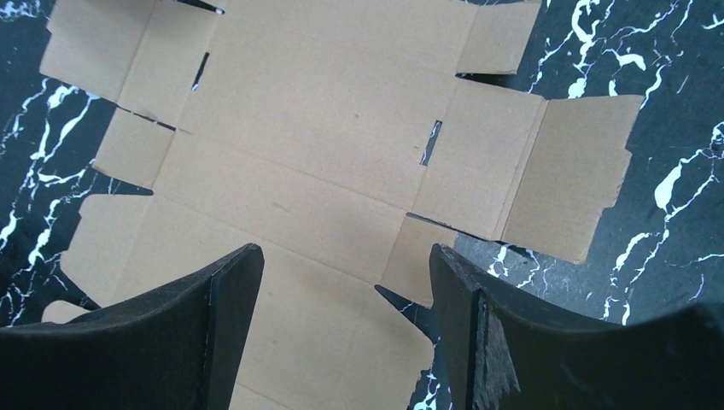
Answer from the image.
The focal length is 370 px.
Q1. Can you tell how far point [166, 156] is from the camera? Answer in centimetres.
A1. 26.5 centimetres from the camera.

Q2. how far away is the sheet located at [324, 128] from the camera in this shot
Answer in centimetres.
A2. 24.5 centimetres or so.

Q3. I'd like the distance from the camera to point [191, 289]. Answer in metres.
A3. The depth is 0.094 metres.

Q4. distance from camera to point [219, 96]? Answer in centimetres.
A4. About 26.2 centimetres.

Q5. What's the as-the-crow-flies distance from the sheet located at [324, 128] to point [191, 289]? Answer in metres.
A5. Just about 0.170 metres.

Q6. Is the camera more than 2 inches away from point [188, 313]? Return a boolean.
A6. True

